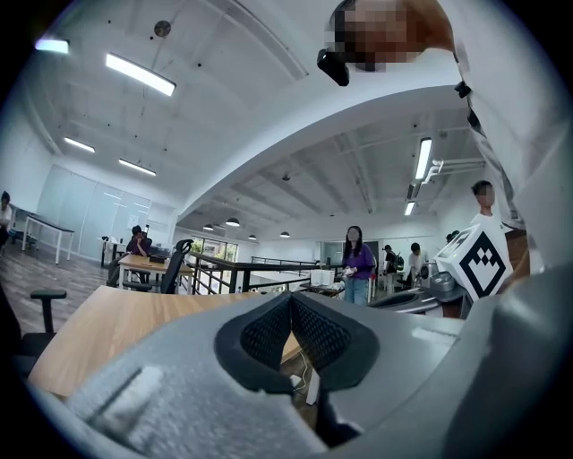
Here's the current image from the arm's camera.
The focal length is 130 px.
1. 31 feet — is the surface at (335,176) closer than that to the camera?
Yes
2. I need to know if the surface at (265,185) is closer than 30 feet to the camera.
Yes
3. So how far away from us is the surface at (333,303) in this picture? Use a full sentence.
The z-distance from the camera to the surface at (333,303) is 0.3 feet.
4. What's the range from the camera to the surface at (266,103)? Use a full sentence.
The surface at (266,103) has a depth from the camera of 6.0 feet.
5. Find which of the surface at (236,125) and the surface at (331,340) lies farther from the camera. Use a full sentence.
Of the surface at (236,125) and the surface at (331,340), the camera is farther from the surface at (236,125).
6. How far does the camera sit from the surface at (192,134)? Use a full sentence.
The surface at (192,134) lies at roughly 8.1 feet from the camera.
